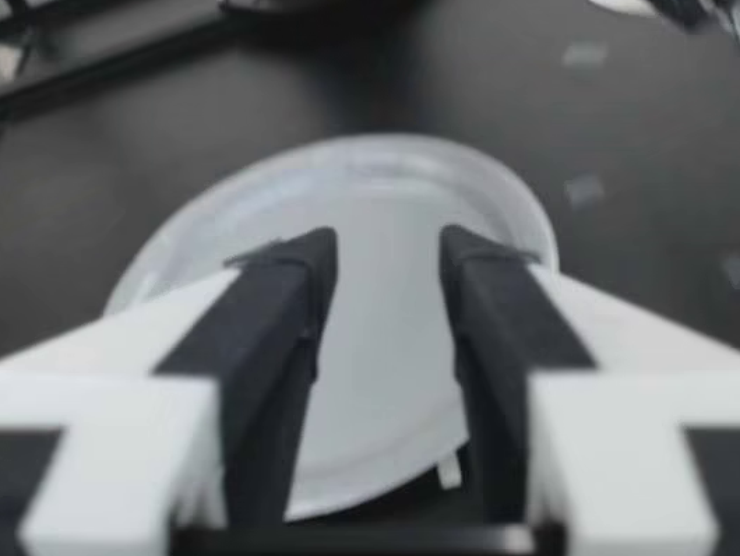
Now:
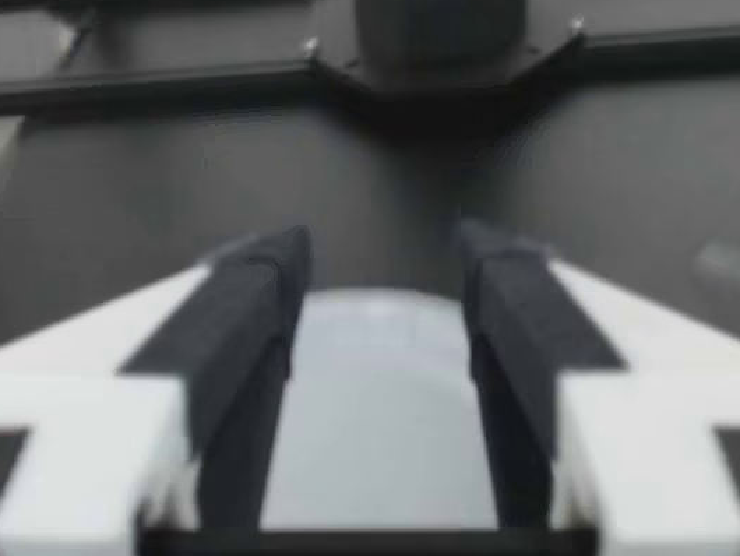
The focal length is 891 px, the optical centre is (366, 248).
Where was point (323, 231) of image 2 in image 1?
[265, 126]
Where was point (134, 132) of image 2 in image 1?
[92, 105]
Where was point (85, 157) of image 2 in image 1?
[56, 133]
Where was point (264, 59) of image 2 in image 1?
[186, 22]
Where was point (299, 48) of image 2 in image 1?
[211, 1]
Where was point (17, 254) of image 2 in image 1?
[20, 215]
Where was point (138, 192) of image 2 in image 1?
[107, 144]
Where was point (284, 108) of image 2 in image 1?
[212, 52]
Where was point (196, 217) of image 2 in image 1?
[159, 147]
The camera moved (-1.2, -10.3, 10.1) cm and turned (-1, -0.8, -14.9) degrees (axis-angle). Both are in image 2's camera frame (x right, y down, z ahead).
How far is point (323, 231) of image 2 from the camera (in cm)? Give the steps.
Match in image 1: (265, 126)
Lens distortion: small
Without the rotation = (265, 126) rotated by (1, 0.8, 14.9) degrees = (314, 90)
Disparity in y = 90 - 231 = -141 px
Pixels from centre = 90 - 248 = -158 px
Depth = (focal length * move down - pixels from centre * move ahead) / disparity = (891 * (-10.3) - (-158) * 10.1) / (-141) = (-9177.3 - (-1595.8)) / (-141) = -7581.5 / (-141) = 53.8 cm
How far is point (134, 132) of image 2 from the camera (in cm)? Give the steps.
Match in image 1: (92, 105)
Lens distortion: small
Without the rotation = (92, 105) rotated by (1, 0.8, 14.9) degrees = (152, 26)
Disparity in y = 26 - 132 = -106 px
Pixels from centre = 26 - 248 = -222 px
Depth = (focal length * move down - pixels from centre * move ahead) / disparity = (891 * (-10.3) - (-222) * 10.1) / (-106) = (-9177.3 - (-2242.2)) / (-106) = -6935.1 / (-106) = 65.4 cm
